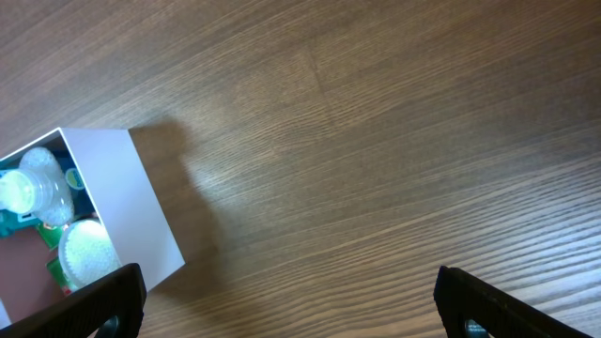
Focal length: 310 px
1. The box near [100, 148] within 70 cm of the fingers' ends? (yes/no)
yes
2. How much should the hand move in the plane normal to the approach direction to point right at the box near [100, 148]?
left by 22.2 cm / down by 5.0 cm
